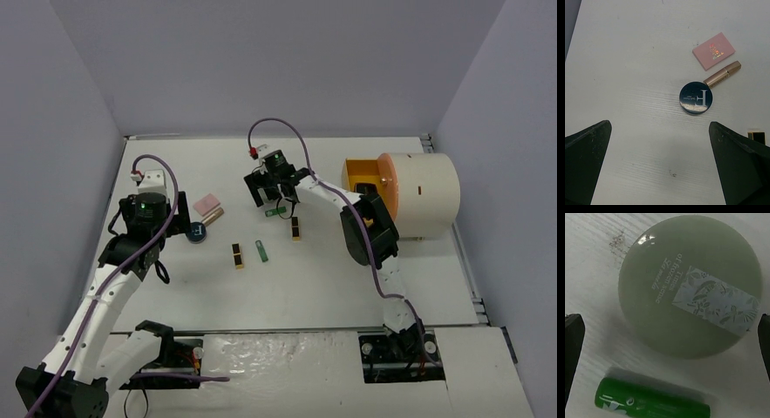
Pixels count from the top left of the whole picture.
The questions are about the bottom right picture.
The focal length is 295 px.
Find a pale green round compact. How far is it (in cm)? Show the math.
Position in the image: (690, 284)
Endpoints: (619, 287), (762, 287)
Apparent span = 762 - 619 = 143 px
Real span ~ 7.4 cm
Depth = focal length * real span / apparent span = 295 * 7.4 / 143 = 15.3 cm
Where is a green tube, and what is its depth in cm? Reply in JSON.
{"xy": [653, 406], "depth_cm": 17.0}
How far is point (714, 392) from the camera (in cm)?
18.5
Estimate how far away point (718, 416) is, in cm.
18.6
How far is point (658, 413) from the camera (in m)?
0.170
